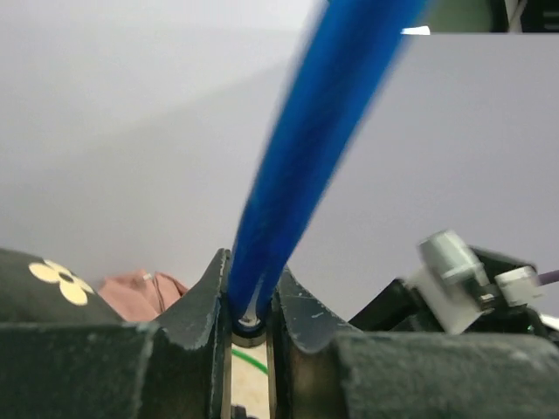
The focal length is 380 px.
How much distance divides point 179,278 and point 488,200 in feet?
2.499

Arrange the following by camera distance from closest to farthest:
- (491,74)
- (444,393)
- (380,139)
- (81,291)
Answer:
1. (444,393)
2. (81,291)
3. (491,74)
4. (380,139)

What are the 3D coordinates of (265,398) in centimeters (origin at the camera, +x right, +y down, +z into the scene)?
(-3.1, 39.7, 78.9)

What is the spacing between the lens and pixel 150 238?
879mm

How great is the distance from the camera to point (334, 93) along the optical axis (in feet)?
0.216

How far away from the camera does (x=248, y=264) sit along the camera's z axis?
0.091 m

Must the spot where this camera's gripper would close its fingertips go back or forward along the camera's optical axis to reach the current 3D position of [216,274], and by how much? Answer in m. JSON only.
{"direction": "back", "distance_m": 0.036}

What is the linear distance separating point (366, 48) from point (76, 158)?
0.750m

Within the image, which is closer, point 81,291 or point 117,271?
point 81,291

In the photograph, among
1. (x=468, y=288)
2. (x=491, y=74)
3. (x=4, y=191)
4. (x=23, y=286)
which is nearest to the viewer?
(x=468, y=288)

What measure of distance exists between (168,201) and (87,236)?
19.7 centimetres

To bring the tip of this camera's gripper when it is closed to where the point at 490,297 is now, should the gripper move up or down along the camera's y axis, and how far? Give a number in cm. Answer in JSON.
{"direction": "down", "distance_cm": 4.1}

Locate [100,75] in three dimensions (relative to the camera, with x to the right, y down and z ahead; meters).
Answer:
(-0.332, -0.249, 0.674)

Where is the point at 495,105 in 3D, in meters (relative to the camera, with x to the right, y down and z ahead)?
(0.486, -0.236, 0.885)

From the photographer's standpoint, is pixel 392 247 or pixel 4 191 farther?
pixel 392 247

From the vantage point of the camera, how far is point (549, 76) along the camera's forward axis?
83.8cm

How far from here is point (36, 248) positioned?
687 mm

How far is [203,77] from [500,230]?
0.725 meters

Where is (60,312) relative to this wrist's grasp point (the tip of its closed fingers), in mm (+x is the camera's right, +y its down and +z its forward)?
(-251, 105, 282)

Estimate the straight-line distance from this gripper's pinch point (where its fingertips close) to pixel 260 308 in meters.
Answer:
0.048

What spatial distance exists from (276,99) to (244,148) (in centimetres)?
16.2

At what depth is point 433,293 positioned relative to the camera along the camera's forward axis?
29.7cm

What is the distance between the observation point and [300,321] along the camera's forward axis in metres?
0.080

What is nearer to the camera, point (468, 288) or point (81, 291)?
point (468, 288)

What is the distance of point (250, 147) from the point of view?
3.345 feet

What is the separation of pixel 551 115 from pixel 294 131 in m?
0.953

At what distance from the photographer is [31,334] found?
0.104 ft
